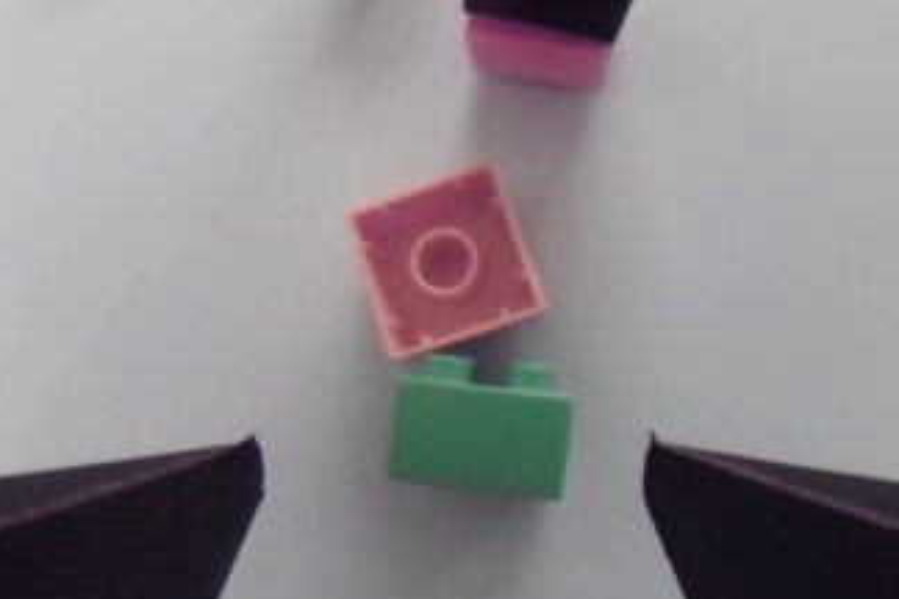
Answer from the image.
Wider than 4 cm? I mean the green brick near (481,436). Format: JSON
Answer:
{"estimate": false}
i wonder if the pink brick near (437,239) is wider than 8 cm
Format: JSON
Answer:
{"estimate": false}
What's the span of the green brick near (481,436) along its longest direction, in cm? Format: JSON
Answer:
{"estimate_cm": 3.0}
which is deeper the green brick near (481,436) or the pink brick near (437,239)
Format: JSON
Answer:
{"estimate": "pink brick"}
